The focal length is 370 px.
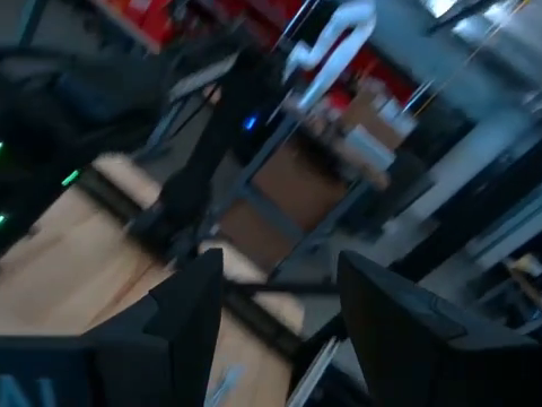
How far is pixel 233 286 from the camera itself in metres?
0.713

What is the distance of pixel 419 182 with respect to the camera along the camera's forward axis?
9.703 feet

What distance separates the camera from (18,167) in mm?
233

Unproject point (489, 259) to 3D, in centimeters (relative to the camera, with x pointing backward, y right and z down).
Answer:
(-530.7, 309.1, 79.4)

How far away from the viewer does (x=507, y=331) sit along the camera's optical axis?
64 mm

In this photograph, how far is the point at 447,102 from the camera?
14.588 ft

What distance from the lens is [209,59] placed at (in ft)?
1.211

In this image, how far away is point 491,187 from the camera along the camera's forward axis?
56.0 centimetres

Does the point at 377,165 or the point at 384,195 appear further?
the point at 384,195

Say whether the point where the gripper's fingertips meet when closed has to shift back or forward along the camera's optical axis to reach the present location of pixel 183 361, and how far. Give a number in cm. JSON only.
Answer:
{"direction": "back", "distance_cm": 4.7}

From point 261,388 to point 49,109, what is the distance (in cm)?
55.6

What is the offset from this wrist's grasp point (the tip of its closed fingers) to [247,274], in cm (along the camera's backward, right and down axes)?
(-72.1, -5.8, 14.1)

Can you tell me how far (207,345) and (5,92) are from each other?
211 mm

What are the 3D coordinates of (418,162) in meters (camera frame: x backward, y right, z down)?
(-3.059, 1.203, -0.338)

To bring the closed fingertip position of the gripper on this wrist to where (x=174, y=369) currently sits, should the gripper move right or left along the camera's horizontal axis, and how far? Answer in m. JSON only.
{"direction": "left", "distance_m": 0.020}

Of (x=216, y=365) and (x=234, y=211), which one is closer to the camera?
(x=216, y=365)

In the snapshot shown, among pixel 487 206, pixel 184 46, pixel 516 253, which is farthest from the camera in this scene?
pixel 516 253

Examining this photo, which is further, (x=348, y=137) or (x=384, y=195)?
(x=384, y=195)

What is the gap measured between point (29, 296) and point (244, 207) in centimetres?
198.4

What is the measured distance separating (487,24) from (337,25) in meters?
2.955

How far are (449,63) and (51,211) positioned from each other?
15.259ft

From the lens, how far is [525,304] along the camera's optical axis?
14.873ft

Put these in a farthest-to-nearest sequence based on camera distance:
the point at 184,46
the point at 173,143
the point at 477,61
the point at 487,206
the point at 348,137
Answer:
the point at 477,61, the point at 173,143, the point at 348,137, the point at 487,206, the point at 184,46

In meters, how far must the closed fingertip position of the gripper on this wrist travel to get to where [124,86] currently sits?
0.244

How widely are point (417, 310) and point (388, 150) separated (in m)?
2.334

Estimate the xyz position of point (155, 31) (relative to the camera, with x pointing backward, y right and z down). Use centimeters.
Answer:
(-197.0, -63.6, -94.4)

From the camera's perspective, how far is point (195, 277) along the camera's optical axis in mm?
84
